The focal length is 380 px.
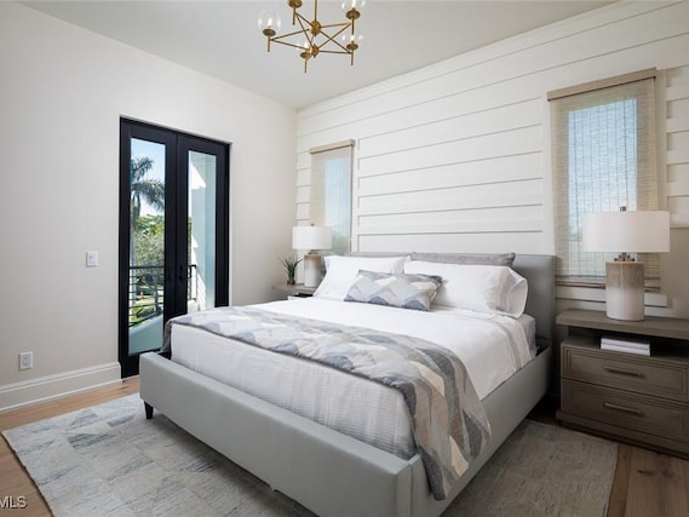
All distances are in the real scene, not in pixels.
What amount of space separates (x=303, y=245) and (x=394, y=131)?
1.49m

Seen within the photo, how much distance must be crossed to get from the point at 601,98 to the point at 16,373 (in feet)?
15.0

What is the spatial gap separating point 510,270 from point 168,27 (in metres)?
3.19

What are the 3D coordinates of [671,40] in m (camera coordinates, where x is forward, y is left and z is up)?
(2.52, -2.11, 1.41)

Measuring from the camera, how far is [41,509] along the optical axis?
5.18 feet

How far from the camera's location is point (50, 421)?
2.34 meters

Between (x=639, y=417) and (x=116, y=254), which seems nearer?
(x=639, y=417)

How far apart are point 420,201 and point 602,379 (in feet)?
6.52

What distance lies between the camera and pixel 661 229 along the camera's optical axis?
88.0 inches

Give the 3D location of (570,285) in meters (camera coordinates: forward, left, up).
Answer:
(2.85, -1.66, -0.20)

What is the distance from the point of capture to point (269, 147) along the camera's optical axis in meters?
4.41

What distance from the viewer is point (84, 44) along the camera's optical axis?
288 centimetres

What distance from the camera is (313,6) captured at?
269 centimetres

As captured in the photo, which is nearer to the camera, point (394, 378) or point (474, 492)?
point (394, 378)

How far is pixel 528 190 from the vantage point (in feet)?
9.96

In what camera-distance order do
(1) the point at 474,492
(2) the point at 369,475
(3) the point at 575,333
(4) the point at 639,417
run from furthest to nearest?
(3) the point at 575,333 → (4) the point at 639,417 → (1) the point at 474,492 → (2) the point at 369,475

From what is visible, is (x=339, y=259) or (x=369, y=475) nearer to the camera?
(x=369, y=475)

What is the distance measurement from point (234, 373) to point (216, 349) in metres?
0.21

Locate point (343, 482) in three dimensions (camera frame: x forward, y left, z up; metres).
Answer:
(1.30, 0.01, -0.77)

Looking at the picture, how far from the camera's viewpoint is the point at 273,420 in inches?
60.2

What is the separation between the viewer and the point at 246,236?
4.18 m

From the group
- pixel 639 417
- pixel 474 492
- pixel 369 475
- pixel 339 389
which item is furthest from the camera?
pixel 639 417

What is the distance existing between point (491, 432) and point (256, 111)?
387 centimetres
